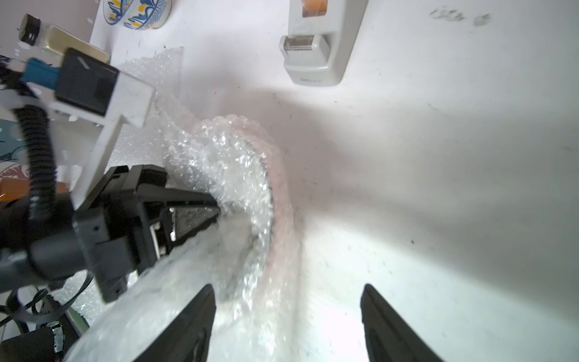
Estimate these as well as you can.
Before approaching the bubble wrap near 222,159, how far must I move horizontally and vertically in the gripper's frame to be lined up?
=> 4.8 cm left, 3.6 cm up
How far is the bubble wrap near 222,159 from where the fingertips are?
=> Around 9.3 cm
